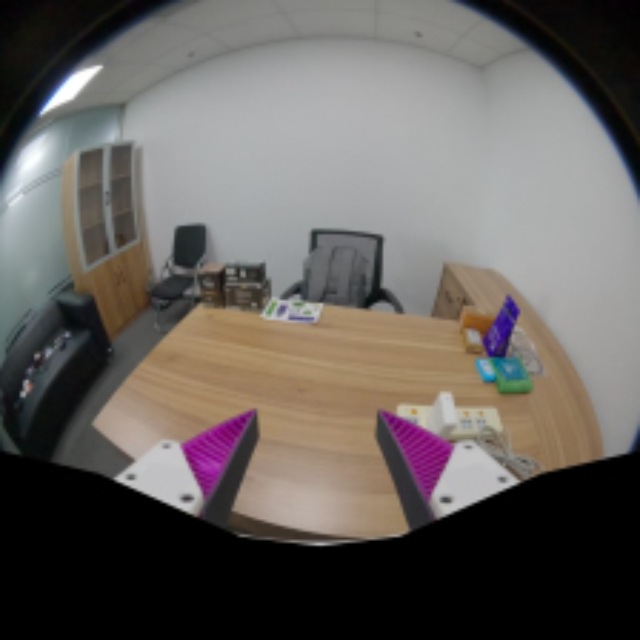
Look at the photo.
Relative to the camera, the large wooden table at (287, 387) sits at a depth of 57.6 cm.
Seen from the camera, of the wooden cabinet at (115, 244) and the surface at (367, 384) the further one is the wooden cabinet at (115, 244).
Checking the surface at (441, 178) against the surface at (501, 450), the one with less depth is the surface at (501, 450).
